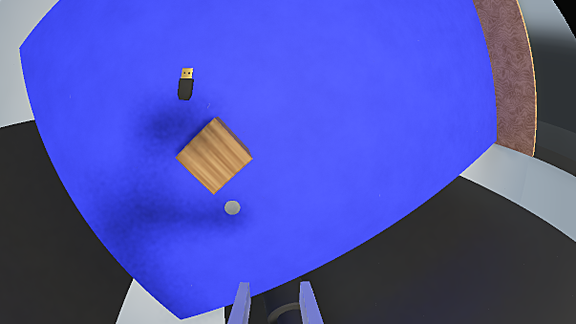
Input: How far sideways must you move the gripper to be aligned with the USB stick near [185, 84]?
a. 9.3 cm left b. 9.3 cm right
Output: a. 9.3 cm left
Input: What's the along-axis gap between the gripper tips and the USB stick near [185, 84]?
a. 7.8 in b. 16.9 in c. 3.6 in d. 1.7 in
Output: c. 3.6 in
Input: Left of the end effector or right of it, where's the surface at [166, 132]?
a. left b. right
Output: a. left
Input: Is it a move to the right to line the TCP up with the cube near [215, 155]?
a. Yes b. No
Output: b. No
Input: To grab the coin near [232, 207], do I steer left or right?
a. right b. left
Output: b. left
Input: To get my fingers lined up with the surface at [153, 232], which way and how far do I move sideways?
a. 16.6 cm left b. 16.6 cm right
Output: a. 16.6 cm left
